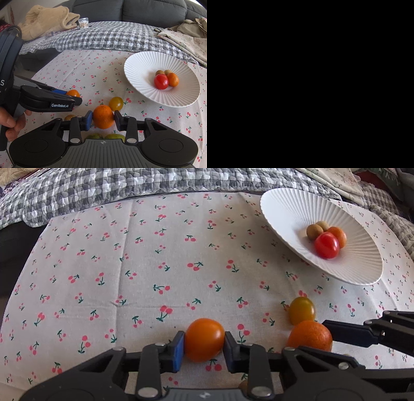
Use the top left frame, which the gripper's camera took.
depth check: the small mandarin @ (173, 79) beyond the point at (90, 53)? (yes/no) no
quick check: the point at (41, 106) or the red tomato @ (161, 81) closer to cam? the point at (41, 106)
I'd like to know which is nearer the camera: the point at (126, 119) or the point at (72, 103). the point at (126, 119)
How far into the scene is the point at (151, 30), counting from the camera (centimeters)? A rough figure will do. 45 centimetres
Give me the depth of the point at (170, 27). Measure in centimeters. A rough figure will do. 50 centimetres
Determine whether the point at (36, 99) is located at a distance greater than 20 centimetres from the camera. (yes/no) no
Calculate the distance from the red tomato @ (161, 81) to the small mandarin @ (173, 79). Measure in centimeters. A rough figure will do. 4 centimetres
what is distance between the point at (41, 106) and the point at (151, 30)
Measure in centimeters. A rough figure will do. 63 centimetres
